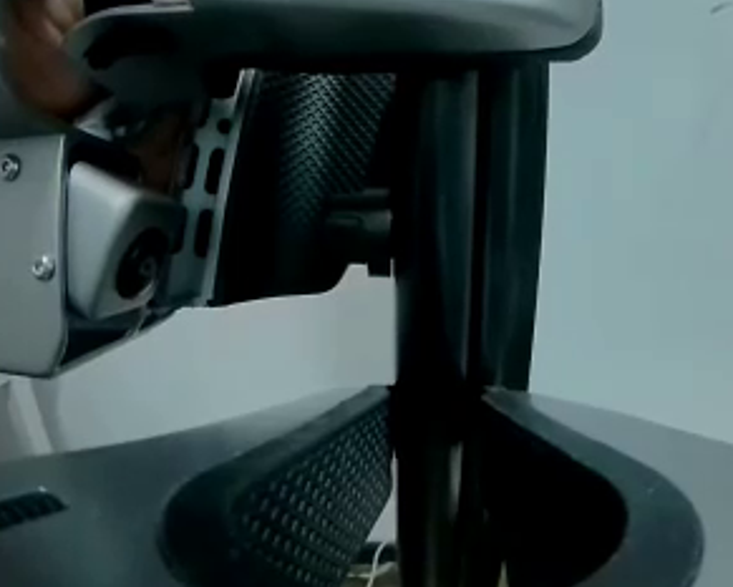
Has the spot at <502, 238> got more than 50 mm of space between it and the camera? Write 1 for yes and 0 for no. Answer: 1
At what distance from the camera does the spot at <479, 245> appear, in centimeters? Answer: 9.9 cm
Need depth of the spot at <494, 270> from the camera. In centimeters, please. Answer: 10.0 cm
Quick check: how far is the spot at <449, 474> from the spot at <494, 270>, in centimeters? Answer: 6.8 cm
